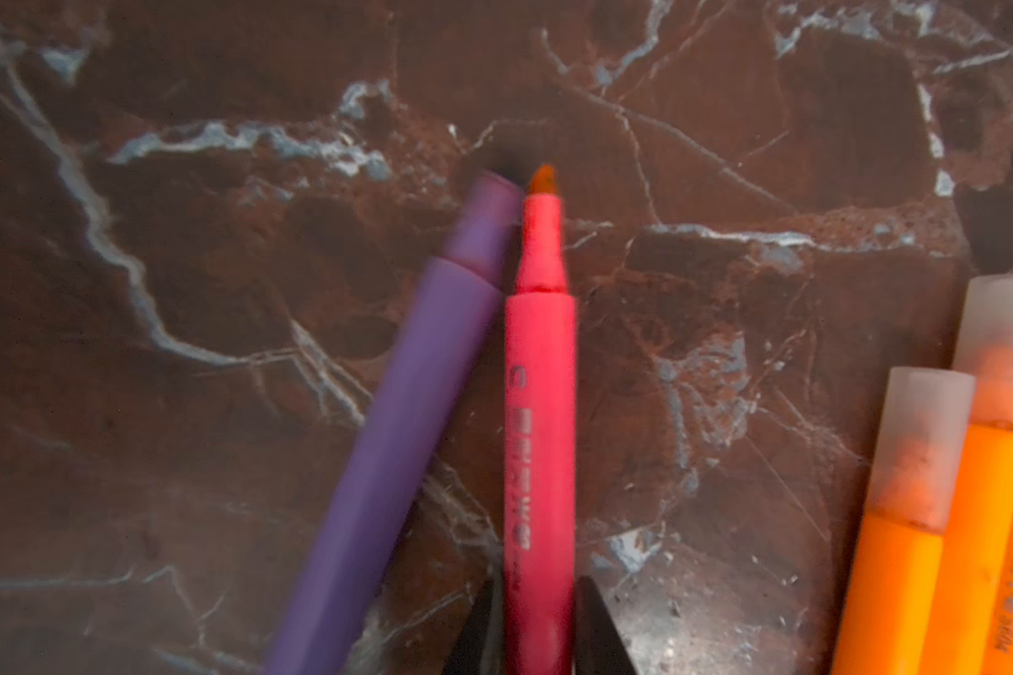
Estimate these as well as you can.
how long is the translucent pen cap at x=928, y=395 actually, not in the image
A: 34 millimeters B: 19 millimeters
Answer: A
